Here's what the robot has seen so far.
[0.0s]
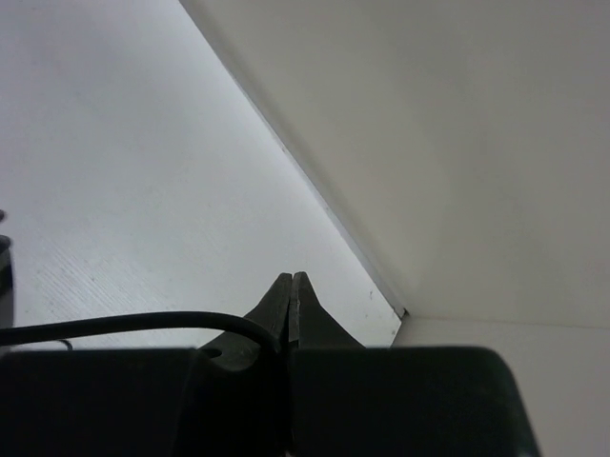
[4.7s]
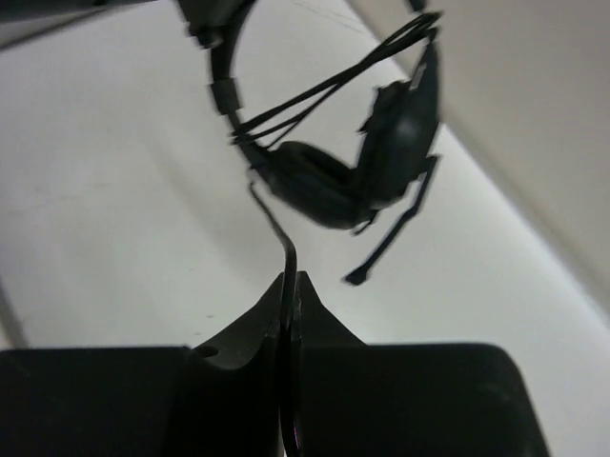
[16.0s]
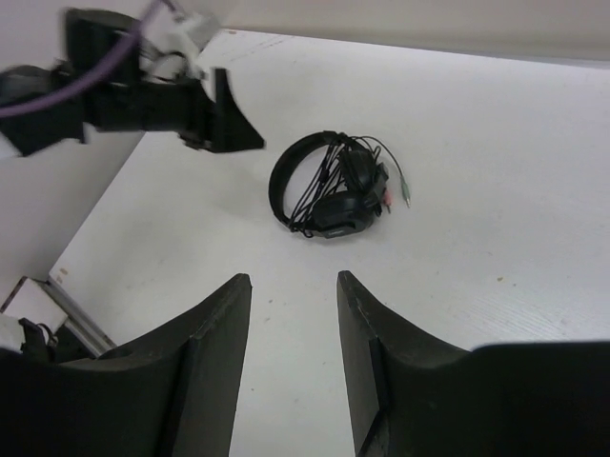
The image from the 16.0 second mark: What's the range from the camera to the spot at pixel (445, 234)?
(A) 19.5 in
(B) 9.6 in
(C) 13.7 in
A
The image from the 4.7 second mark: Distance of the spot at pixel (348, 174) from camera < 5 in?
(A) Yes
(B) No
B
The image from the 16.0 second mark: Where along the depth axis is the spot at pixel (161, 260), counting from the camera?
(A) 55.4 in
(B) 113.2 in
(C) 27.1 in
C
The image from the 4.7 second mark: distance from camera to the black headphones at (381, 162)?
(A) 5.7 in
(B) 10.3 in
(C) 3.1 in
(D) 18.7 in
B
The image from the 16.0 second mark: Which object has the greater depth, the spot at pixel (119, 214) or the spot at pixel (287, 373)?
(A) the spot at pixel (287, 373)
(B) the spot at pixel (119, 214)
B
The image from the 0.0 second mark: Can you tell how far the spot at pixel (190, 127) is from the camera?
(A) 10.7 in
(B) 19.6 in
B
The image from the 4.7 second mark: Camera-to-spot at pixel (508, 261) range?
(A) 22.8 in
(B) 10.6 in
A
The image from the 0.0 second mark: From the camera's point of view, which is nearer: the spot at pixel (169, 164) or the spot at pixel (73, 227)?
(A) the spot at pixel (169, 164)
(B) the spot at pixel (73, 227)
B
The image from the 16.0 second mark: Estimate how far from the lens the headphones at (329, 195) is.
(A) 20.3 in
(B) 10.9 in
A
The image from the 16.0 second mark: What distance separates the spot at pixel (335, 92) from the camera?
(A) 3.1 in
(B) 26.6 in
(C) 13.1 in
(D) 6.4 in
B
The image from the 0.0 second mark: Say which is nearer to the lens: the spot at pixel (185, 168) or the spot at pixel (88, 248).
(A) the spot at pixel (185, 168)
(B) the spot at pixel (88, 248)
B
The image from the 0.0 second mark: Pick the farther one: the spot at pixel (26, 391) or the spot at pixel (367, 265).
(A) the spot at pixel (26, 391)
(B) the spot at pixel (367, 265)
B
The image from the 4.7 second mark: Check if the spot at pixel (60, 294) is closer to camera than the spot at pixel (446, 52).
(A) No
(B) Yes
B
